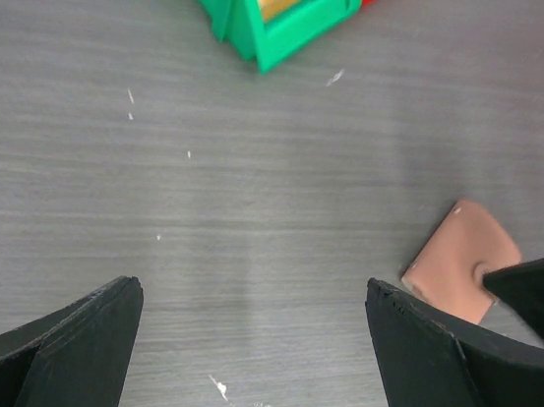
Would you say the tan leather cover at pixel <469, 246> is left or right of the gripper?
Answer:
right
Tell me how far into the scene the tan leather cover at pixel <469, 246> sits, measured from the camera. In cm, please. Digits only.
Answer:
34
